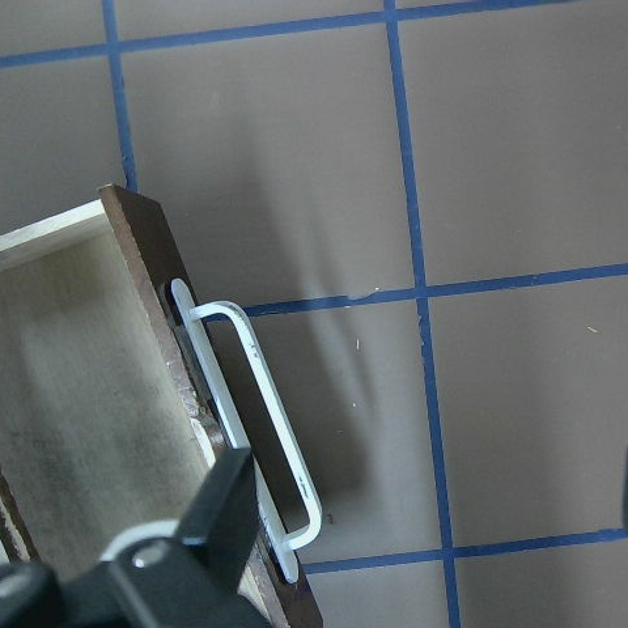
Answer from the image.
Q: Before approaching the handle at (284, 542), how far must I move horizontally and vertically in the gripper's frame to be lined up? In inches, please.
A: Shift 3 inches to the left and 6 inches down.
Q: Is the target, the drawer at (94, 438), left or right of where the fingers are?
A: Looks like left.
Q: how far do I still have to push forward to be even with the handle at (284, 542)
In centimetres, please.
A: Close to 21 centimetres.
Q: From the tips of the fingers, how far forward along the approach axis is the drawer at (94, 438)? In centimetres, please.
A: Around 24 centimetres forward.
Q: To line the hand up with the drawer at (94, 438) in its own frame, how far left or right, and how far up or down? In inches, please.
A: The alignment correction needed for the drawer at (94, 438) in gripper coordinates is 9 inches to the left and 4 inches down.
